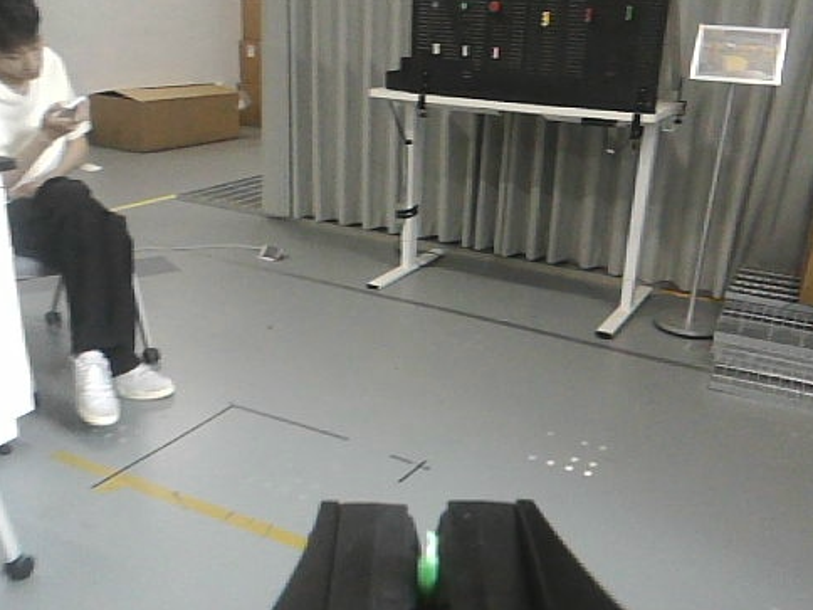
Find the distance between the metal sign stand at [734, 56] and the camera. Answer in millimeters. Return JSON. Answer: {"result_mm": 2840}
